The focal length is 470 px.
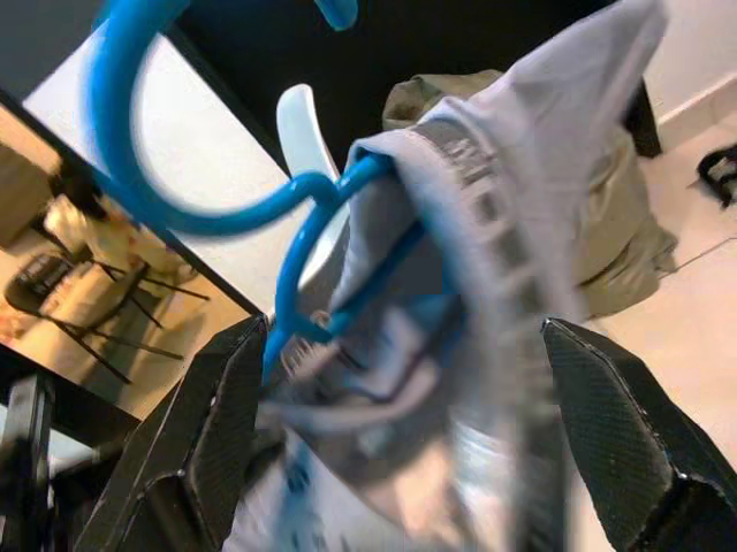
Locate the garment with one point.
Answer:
(507, 174)

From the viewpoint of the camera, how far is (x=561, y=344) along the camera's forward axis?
102 millimetres

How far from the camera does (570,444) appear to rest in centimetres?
9.3

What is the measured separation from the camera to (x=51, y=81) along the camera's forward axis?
3.092ft

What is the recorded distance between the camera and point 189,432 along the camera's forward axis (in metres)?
0.072

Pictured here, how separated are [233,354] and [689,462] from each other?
7.7cm

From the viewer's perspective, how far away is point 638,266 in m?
0.935

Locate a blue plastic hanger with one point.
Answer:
[174, 207]

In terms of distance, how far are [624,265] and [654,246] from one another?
7.9 cm

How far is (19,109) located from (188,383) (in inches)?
45.63

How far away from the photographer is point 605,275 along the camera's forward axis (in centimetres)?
93.4

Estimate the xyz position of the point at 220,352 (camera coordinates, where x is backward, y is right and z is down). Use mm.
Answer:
(-89, -28, 16)

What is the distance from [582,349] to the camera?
0.095m

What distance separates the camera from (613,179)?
2.847 feet

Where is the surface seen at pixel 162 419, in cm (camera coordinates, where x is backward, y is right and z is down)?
(-7.5, -3.4, 2.5)
